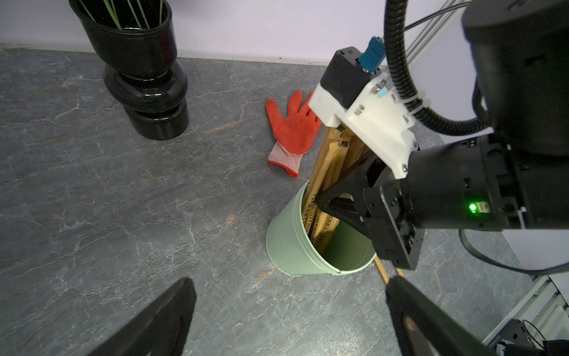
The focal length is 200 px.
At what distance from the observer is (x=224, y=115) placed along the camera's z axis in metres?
0.415

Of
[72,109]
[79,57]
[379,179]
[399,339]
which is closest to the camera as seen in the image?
[399,339]

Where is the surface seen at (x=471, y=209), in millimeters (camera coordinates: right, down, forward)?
(104, 18, 113)

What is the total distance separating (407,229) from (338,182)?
59 mm

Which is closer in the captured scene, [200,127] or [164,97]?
[164,97]

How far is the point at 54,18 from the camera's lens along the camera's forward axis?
0.348 m

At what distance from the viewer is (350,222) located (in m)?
0.178

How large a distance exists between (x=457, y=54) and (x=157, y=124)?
0.820 metres

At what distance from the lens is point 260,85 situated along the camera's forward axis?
483 mm

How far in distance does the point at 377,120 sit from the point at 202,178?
0.299 m

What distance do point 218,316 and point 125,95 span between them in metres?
0.311

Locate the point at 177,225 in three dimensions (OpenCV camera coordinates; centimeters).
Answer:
(-16.8, 7.2, 30.7)

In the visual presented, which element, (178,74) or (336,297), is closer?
(178,74)

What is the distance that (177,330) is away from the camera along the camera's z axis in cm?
8.3

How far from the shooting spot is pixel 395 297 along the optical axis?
0.089 m

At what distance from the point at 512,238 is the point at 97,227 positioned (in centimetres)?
89.5

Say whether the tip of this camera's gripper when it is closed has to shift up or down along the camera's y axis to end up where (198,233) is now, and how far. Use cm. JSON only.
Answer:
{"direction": "down", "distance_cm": 3.4}

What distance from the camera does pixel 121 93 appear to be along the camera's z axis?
0.888 ft

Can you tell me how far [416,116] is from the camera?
0.393 ft

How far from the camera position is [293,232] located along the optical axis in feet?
0.709

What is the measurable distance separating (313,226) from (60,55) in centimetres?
52.1

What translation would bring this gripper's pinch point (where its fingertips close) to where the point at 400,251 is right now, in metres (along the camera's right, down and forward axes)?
(0.079, 0.000, 0.045)

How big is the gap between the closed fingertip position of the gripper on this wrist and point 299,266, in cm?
15.7

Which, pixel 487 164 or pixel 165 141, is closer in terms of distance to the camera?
pixel 487 164

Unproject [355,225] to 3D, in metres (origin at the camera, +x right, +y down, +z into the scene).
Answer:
(0.060, 0.040, 0.173)

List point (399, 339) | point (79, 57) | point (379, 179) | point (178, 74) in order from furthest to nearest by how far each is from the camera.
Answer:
point (79, 57)
point (178, 74)
point (379, 179)
point (399, 339)

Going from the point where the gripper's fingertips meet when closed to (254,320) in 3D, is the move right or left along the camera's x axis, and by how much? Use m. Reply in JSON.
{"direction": "left", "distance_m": 0.047}
